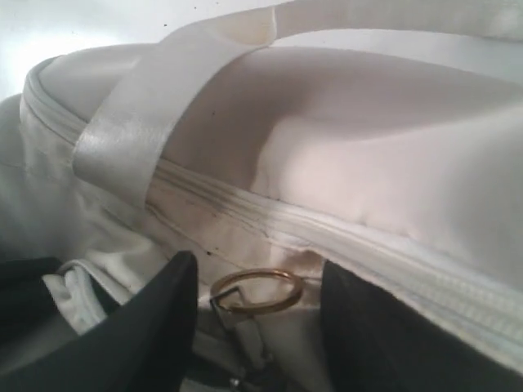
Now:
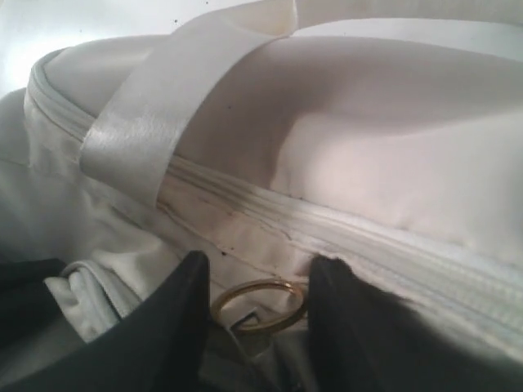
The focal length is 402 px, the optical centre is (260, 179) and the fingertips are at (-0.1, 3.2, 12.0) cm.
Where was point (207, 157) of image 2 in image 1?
[193, 161]
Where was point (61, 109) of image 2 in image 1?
[55, 115]
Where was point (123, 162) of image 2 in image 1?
[113, 166]
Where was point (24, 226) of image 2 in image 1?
[22, 227]
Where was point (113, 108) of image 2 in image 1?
[104, 113]
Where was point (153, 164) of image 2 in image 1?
[141, 167]
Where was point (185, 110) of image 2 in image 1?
[171, 116]
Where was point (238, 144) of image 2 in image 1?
[220, 148]
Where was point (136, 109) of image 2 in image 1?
[125, 114]
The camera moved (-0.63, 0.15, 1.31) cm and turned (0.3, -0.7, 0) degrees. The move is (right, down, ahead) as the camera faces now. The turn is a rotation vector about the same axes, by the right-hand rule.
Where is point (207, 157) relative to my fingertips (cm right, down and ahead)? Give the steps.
In image 1: (193, 161)
Lens distortion: small
Without the rotation = (193, 161) rotated by (-0.3, 0.7, 0) degrees = (198, 163)
Parallax in x = 198 − 207 = -9 px, too small to triangulate
Estimated depth ≈ 15.9 cm
Right of the camera = (x − centre x) × depth ÷ focal length = (207 − 260) × 15.9 ÷ 402 = -2.1 cm
Down from the camera = (y − centre y) × depth ÷ focal length = (157 − 179) × 15.9 ÷ 402 = -0.9 cm
From the fingertips = (right, down, depth) − fingertips = (-2.1, -0.9, 15.9) − (-0.1, 3.2, 12.0) = (-2.0, -4.1, 3.9) cm
Between the fingers? no
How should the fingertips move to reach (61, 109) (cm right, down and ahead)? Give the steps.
In image 1: (55, 115)
Lens distortion: small
Without the rotation = (55, 115) rotated by (-0.3, 0.7, 0) degrees = (61, 118)
Parallax in y = 118 − 109 = 9 px, too small to triangulate
Estimated depth ≈ 16.5 cm
Right of the camera = (x − centre x) × depth ÷ focal length = (61 − 260) × 16.5 ÷ 402 = -8.2 cm
Down from the camera = (y − centre y) × depth ÷ focal length = (109 − 179) × 16.5 ÷ 402 = -2.9 cm
From the fingertips = (right, down, depth) − fingertips = (-8.2, -2.9, 16.5) − (-0.1, 3.2, 12.0) = (-8.1, -6.1, 4.5) cm
Between the fingers? no
